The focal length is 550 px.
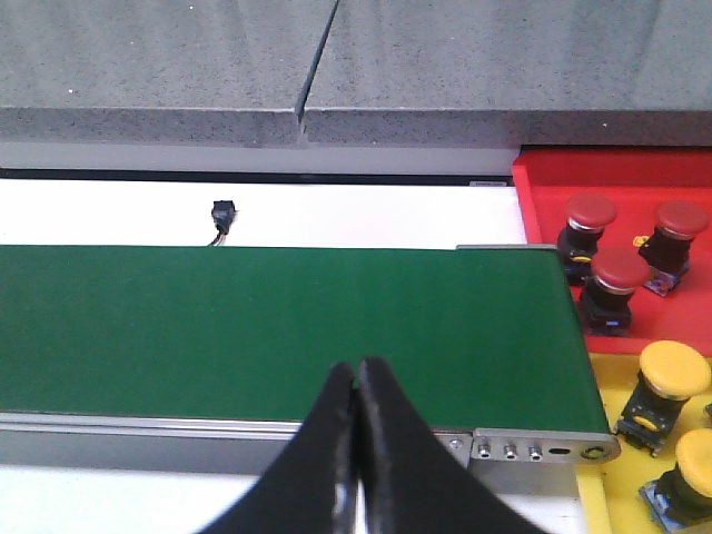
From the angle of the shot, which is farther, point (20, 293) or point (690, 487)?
point (20, 293)

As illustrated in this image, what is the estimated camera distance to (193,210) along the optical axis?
22.94 inches

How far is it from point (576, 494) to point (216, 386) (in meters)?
0.24

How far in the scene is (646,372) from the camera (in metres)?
0.33

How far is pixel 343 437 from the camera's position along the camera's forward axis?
82 millimetres

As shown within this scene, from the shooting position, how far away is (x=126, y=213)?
1.928ft

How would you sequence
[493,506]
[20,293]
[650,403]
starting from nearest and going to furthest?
[493,506], [650,403], [20,293]

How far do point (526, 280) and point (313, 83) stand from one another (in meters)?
0.31

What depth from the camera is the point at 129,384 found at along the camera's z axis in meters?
0.35

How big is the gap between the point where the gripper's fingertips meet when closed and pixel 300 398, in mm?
226

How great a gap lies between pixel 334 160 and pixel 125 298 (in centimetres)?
27.4

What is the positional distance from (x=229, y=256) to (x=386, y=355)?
0.499 ft

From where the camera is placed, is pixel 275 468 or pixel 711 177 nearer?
pixel 275 468

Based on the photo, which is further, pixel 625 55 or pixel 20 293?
pixel 625 55

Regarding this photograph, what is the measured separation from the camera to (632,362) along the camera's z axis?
0.39 meters

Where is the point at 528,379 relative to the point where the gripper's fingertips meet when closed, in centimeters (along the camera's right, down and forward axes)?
(10.4, 4.4, 21.7)

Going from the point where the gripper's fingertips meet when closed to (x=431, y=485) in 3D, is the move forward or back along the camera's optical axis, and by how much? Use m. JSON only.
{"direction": "back", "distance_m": 0.047}

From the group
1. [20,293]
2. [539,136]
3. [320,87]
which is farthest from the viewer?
[320,87]

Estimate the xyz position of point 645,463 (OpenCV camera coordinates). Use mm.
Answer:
(192, 137, 361)

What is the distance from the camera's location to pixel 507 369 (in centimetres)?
34.0

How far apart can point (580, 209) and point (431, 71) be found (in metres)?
0.23

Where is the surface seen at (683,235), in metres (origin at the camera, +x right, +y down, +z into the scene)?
(0.247, -0.014, 0.413)

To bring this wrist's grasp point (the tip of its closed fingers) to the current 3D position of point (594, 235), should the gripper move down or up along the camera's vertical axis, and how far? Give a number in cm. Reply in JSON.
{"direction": "up", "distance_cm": 4.7}

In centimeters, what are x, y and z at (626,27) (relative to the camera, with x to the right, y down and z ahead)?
(31.5, -26.0, 63.4)

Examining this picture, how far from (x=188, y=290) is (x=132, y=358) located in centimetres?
6.3

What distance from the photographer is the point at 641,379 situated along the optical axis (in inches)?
13.53

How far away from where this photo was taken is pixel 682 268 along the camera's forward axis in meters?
0.44
